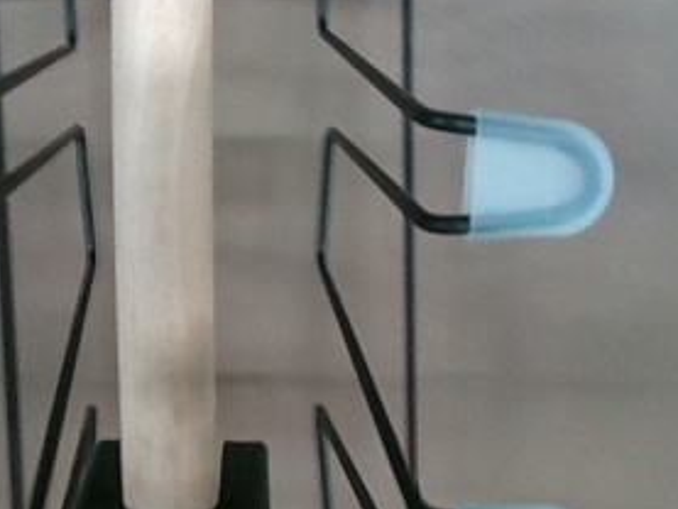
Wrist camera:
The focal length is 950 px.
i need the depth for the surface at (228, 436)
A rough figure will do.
Around 14 inches
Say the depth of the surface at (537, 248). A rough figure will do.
Around 14 inches
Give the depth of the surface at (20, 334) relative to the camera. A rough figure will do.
Around 14 inches
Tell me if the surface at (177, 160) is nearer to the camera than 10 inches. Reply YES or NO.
YES
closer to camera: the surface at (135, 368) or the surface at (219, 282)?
The surface at (135, 368)
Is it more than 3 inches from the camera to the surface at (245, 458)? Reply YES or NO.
YES
